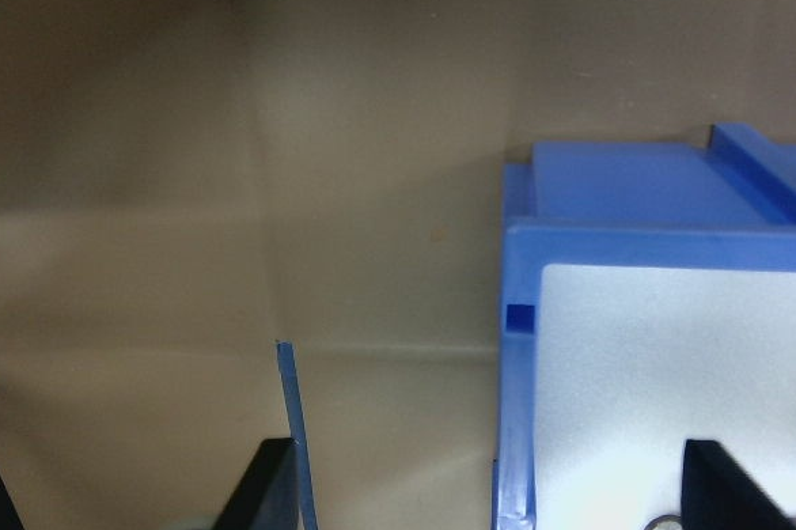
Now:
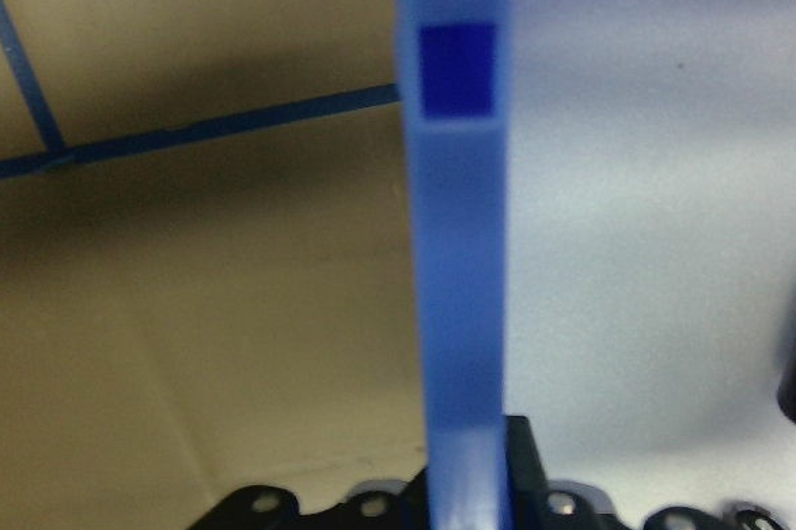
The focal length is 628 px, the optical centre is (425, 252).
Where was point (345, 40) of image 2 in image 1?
out of view
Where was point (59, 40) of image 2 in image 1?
out of view
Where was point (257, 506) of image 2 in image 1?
on the gripper
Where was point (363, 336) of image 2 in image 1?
out of view
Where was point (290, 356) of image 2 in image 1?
out of view
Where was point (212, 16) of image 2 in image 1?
out of view
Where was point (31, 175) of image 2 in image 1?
out of view
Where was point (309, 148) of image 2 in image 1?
out of view
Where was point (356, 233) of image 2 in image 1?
out of view
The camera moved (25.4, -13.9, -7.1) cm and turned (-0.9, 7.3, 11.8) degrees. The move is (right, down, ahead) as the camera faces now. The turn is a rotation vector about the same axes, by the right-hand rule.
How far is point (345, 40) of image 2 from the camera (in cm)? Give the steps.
Same point in image 1: out of view, so can't triangulate
Depth by eye ≈ 30.8 cm
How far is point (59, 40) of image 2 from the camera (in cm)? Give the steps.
Same point in image 1: out of view, so can't triangulate
Depth by eye ≈ 29.8 cm
